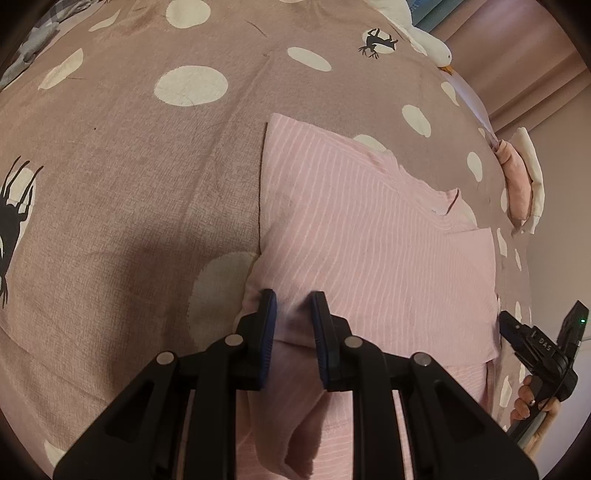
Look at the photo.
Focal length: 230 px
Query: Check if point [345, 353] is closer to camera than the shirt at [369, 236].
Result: Yes
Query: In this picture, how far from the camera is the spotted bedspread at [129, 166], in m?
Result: 0.107 m
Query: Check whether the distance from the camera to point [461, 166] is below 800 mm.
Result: Yes
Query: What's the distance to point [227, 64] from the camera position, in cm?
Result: 17.2 cm
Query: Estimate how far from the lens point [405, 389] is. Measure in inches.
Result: 2.4 in
